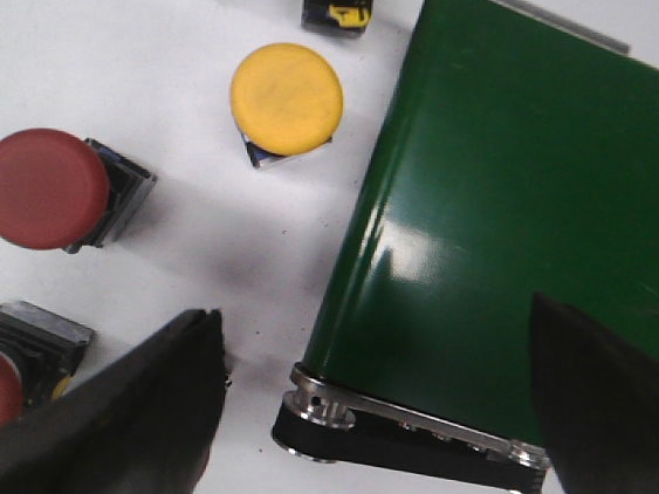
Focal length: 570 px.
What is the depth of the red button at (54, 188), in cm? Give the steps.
Physical size ≈ 3.7 cm
Edge pixels: (54, 130), (54, 247)
Apparent size = 247 − 130 = 117 px
Distance = focal length × physical size / apparent size = 570 × 3.7 / 117 = 18.0 cm
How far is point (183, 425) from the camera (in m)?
0.095
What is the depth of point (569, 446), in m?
0.103
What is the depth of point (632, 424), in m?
0.082
